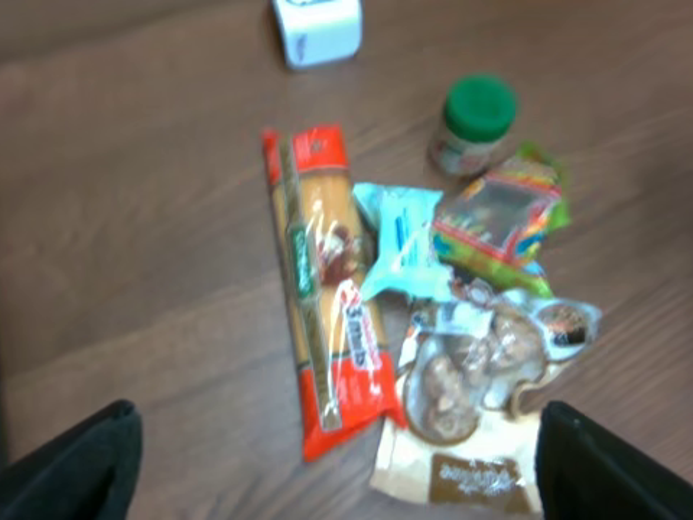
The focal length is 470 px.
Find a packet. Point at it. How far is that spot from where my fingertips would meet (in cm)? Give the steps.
Where the fingertips would meet: pixel (327, 427), depth ~ 9.5 cm
Packet: pixel (345, 361), depth ~ 38.1 cm
Forward = object depth - fingertip depth = 38.1 - 9.5 = 28.6 cm
Right of the fingertips ~ 1.2 cm
Down from the fingertips ~ 4.8 cm
Distance = sqrt(forward**2 + right**2 + down**2) = sqrt(28.6**2 + 1.2**2 + 4.8**2) = 29.0 cm
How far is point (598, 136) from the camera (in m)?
0.524
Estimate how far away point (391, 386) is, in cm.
37.6
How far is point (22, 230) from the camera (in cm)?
46.5
